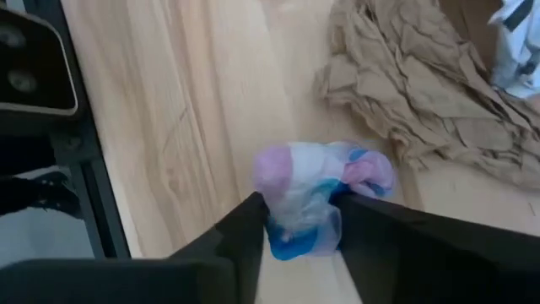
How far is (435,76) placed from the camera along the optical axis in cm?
10.2

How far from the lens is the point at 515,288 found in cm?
3.3

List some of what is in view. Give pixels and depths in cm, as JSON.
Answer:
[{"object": "white scrap", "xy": [519, 38], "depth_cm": 8.7}]

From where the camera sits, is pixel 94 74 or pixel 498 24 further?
pixel 94 74

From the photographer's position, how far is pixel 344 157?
92 millimetres

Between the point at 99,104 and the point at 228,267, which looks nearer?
the point at 228,267

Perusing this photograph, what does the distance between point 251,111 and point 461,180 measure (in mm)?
91

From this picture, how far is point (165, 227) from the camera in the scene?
0.424ft

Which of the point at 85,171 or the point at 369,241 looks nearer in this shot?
the point at 369,241

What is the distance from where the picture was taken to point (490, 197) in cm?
11.0

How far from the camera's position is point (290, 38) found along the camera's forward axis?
11.7cm

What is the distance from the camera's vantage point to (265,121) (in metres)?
0.12

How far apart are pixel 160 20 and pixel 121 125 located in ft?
0.17

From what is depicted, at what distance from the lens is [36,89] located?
11.1 cm

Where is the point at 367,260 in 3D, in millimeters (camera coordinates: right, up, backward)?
(26, -28, -72)

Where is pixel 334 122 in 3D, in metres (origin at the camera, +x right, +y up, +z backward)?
(0.027, 0.013, -0.116)

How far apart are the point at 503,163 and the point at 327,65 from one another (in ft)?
0.26

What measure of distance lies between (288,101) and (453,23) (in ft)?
0.22
